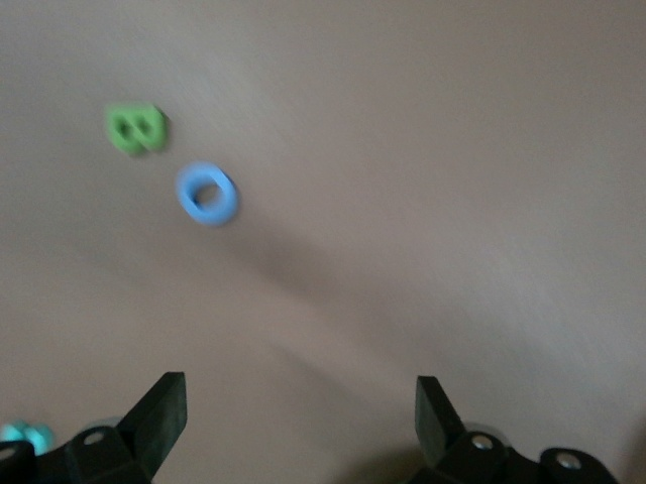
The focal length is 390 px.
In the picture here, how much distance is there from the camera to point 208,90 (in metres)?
0.228

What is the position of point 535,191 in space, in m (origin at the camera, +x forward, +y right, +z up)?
(0.236, 0.127, 0.034)

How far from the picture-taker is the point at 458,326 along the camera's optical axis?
0.246 meters

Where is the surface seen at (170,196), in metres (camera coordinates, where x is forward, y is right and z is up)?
(0.236, -0.094, 0.030)

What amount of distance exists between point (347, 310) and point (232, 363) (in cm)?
8.1

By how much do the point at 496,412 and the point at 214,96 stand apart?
265 millimetres

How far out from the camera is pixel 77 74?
0.227 meters

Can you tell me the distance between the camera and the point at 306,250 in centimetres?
24.0

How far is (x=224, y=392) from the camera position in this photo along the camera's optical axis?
251 millimetres

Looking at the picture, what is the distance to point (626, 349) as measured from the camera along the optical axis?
0.248 meters

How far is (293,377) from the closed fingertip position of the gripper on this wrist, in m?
0.089

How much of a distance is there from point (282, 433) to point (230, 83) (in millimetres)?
221

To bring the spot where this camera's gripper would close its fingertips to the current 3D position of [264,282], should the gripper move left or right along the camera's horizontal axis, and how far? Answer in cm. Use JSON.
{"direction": "left", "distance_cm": 2.8}

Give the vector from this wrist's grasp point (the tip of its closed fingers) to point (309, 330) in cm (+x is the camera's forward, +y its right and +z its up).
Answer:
(8.2, 0.0, 0.9)

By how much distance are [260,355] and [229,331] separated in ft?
0.082

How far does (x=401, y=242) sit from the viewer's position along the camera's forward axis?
0.786 ft

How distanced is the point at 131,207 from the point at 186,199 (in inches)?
1.41

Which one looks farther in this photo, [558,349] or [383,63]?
[558,349]

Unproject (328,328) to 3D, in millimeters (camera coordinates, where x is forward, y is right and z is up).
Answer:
(246, 1, -51)

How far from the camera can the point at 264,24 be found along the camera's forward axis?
0.734ft

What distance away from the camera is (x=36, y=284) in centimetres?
24.3

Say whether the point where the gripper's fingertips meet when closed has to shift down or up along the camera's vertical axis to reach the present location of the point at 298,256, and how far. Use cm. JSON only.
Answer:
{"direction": "up", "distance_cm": 5.6}

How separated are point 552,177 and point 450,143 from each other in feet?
0.216

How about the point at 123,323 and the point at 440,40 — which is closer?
the point at 440,40

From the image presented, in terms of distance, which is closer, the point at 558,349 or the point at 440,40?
the point at 440,40
